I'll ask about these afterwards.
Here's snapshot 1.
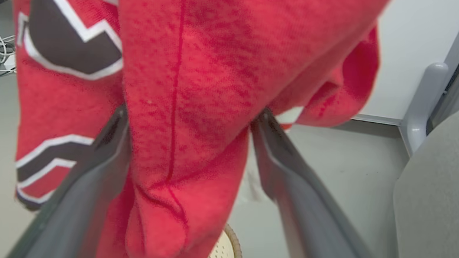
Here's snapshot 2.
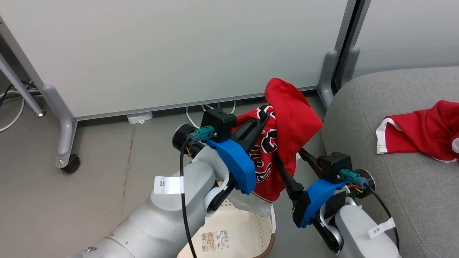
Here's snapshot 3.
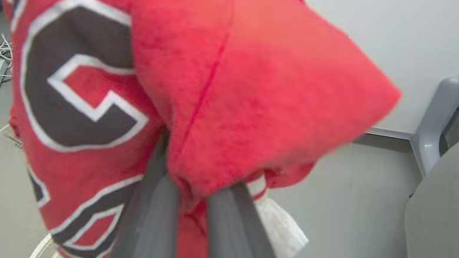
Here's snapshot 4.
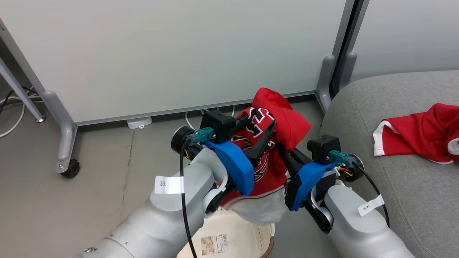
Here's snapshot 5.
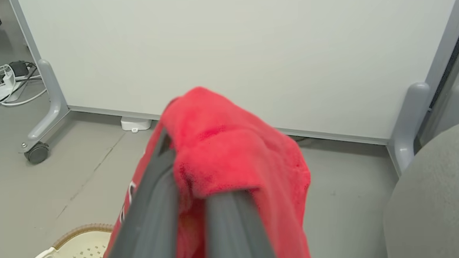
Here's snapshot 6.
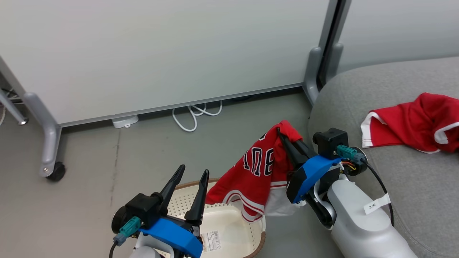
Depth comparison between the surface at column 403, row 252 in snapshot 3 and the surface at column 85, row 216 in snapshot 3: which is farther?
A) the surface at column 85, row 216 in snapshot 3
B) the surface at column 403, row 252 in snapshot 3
B

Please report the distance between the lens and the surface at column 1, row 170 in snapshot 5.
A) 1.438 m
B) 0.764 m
B

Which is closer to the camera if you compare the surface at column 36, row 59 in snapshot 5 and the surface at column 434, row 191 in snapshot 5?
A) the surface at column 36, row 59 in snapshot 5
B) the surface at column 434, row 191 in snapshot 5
B

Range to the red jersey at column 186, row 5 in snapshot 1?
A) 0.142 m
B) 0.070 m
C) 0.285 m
B

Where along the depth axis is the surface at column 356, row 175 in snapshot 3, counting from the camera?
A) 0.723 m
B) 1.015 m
A

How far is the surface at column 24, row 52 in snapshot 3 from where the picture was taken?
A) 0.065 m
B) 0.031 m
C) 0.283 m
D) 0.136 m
A

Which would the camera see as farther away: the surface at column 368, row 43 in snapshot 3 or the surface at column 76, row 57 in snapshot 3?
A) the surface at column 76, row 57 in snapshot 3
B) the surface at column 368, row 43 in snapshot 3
B

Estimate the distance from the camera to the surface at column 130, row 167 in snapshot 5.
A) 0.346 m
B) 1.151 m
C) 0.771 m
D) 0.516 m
C

